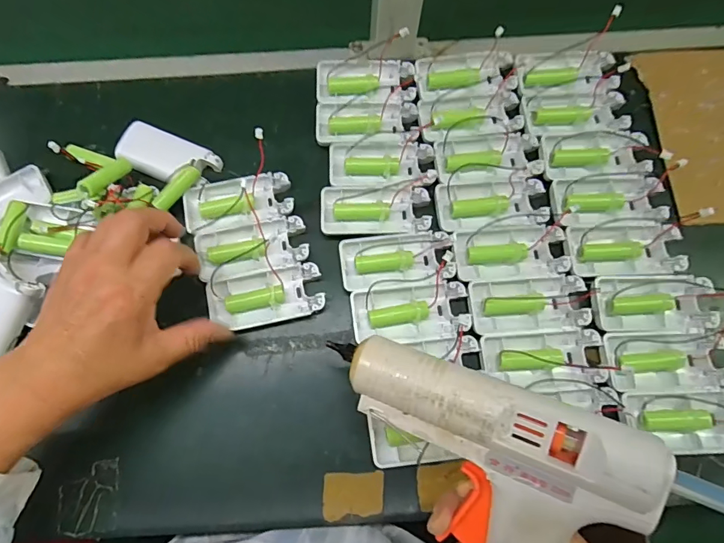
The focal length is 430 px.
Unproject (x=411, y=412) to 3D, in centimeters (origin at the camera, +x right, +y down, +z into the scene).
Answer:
(2.9, 8.4, 26.3)

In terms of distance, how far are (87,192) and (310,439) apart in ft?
0.880

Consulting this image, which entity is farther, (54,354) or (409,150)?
(409,150)

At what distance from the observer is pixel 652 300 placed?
370 millimetres

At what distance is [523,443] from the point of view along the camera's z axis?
0.245 m

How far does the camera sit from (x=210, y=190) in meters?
0.382

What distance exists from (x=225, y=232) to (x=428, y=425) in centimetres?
23.0

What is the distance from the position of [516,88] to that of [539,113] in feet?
0.104

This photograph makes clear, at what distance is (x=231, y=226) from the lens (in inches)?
14.69

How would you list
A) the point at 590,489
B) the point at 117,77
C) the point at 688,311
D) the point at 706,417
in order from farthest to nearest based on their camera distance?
the point at 117,77, the point at 688,311, the point at 706,417, the point at 590,489

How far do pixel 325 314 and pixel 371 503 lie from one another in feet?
0.486

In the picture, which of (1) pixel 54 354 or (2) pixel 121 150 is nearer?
(1) pixel 54 354

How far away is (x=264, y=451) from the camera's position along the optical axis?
334 mm

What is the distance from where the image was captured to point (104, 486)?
1.050 feet

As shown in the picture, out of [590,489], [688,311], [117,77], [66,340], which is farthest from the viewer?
[117,77]

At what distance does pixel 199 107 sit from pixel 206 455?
0.320 m

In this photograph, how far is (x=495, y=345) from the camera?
36.2 cm

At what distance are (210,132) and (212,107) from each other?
3.0cm

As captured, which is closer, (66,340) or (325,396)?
(66,340)

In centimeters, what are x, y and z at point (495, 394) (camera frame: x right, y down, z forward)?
(7.4, 6.9, 25.0)

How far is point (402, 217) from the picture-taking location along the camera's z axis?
1.298 feet

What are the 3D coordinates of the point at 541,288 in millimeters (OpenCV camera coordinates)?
(149, 14, 377)

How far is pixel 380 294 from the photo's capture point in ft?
1.201
